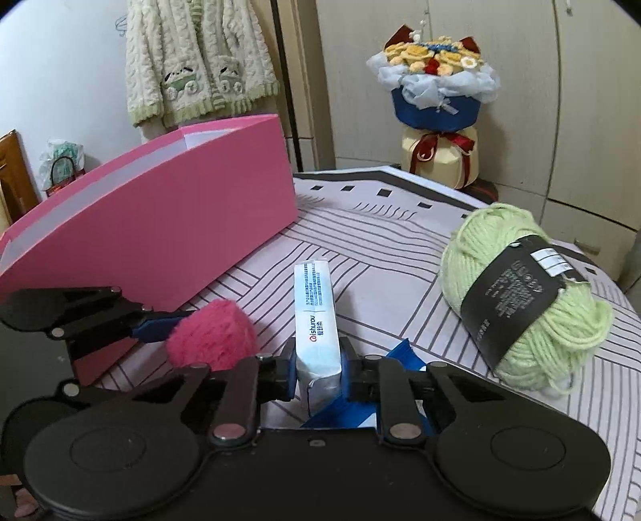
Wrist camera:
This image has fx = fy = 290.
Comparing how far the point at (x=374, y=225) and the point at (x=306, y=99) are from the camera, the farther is the point at (x=306, y=99).
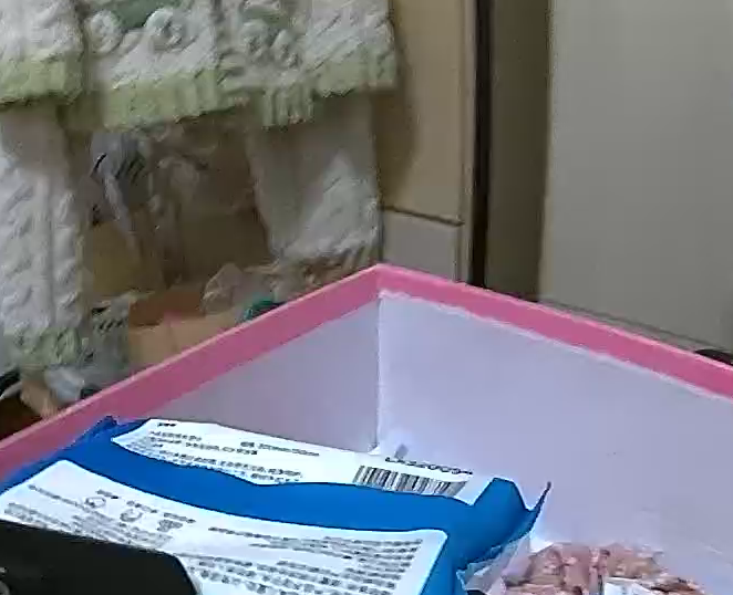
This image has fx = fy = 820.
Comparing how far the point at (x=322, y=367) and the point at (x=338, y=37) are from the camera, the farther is the point at (x=338, y=37).
